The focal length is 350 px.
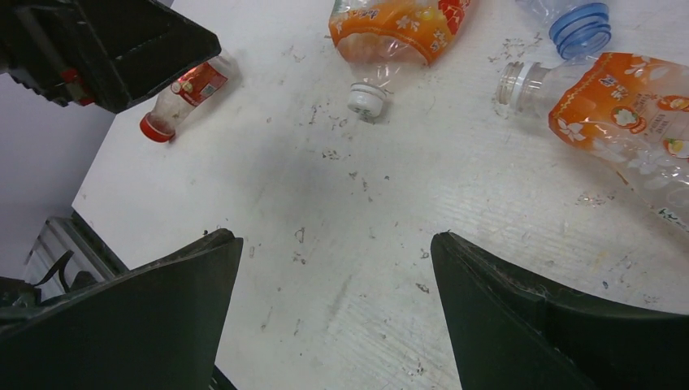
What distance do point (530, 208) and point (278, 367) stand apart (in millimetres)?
233

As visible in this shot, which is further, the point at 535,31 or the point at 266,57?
the point at 266,57

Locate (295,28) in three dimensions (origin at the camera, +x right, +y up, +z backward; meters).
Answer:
(-0.055, 0.195, -0.412)

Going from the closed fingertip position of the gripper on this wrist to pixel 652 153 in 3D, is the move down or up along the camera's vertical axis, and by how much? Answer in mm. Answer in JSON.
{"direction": "up", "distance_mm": 38}

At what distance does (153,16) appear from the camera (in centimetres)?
18.9

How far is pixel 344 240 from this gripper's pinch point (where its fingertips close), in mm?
149

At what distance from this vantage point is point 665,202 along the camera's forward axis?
0.165m

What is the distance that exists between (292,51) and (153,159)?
0.252 m

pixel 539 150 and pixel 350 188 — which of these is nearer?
pixel 539 150

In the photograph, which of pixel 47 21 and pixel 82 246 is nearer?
pixel 47 21

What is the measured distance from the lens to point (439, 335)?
0.237m

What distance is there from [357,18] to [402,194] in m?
0.149

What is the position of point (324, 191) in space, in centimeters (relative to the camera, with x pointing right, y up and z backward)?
(-1.6, 0.3, -32.1)

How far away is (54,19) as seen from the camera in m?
0.159

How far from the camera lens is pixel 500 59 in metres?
0.270

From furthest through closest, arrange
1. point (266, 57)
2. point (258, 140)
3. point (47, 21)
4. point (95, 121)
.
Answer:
1. point (95, 121)
2. point (266, 57)
3. point (258, 140)
4. point (47, 21)

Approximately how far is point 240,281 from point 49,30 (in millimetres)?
244

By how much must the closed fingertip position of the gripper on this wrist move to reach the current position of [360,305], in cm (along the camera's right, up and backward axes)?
(1.7, -6.7, -12.3)

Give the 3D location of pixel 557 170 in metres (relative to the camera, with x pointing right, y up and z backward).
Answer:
(0.141, 0.016, -0.228)

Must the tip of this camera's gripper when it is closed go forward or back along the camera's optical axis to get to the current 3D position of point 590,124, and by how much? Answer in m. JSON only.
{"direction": "forward", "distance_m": 0.026}

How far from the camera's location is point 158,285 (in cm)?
8.5

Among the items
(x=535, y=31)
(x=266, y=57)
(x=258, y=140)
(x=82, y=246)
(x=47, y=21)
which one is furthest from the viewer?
(x=82, y=246)

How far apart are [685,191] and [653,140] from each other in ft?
0.086

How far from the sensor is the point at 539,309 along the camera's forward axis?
7.2 cm

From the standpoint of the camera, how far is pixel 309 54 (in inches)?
15.21

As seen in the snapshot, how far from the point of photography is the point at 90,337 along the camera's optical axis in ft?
0.199

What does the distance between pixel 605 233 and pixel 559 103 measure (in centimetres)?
8.4
